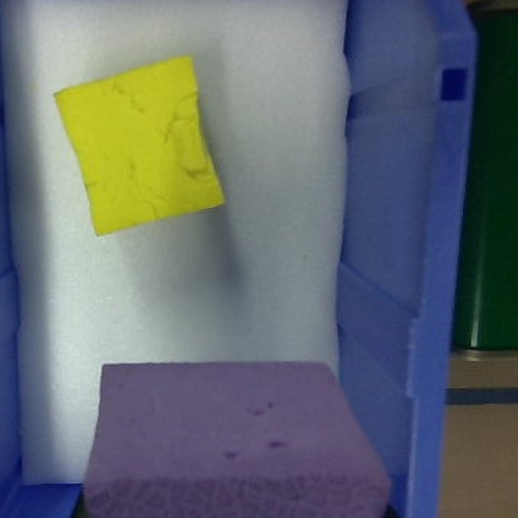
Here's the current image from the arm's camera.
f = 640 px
1. If the yellow block @ (x=137, y=142) and the purple block @ (x=237, y=475) were slid sideways until both sat on one line of sight from the camera, which would block the view of the other, the purple block @ (x=237, y=475) or the yellow block @ (x=137, y=142)?
1. the purple block
2. the yellow block
1. the purple block
2. If I put my fingers on the right side of the purple block @ (x=237, y=475), from the camera's view, are they between the purple block @ (x=237, y=475) and the yellow block @ (x=137, y=142)?
1. no
2. yes
1. no
3. To guide a person at the camera from the purple block @ (x=237, y=475) to the yellow block @ (x=137, y=142), do I say go right or left?
1. right
2. left
2. left
4. If the camera fired its flash, would the purple block @ (x=237, y=475) catch less of that light than the yellow block @ (x=137, y=142)?
1. no
2. yes
1. no
